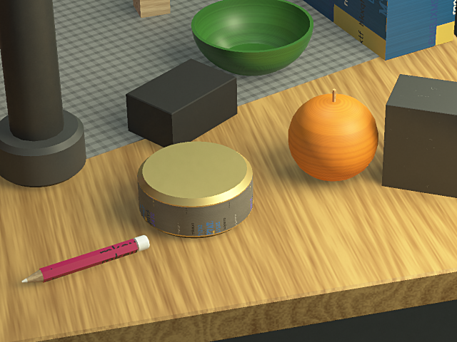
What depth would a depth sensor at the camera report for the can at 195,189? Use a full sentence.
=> From where the picture was taken, the can at 195,189 is about 102.1 centimeters away.
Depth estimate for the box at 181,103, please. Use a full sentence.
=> The depth of the box at 181,103 is 112.1 centimeters.
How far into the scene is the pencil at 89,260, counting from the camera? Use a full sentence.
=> The pencil at 89,260 has a depth from the camera of 99.8 centimeters.
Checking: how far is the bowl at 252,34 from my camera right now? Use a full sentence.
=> The camera depth at the bowl at 252,34 is 127.4 centimeters.
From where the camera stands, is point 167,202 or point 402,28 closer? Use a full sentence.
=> Checking point 167,202 against point 402,28, the one with less depth is point 167,202.
